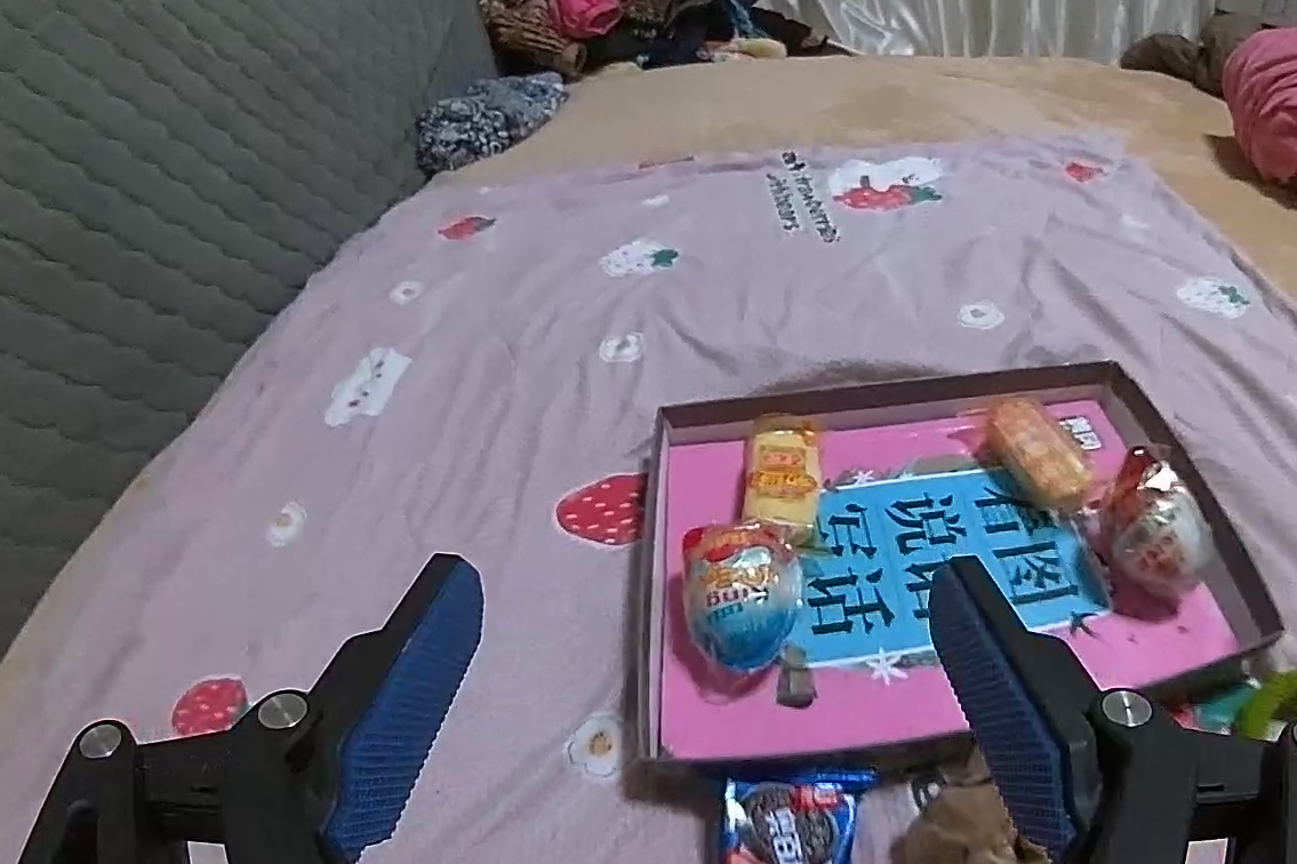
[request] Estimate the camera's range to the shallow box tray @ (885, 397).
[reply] Around 43.3 centimeters.
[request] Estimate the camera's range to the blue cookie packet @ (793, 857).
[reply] Around 21.8 centimeters.
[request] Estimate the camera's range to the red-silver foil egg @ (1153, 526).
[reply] Around 28.7 centimeters.
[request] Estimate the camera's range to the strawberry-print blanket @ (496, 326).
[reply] Around 57.4 centimeters.
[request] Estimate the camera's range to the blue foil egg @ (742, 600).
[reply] Around 29.3 centimeters.
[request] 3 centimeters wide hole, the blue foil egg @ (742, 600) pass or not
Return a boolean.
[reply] False
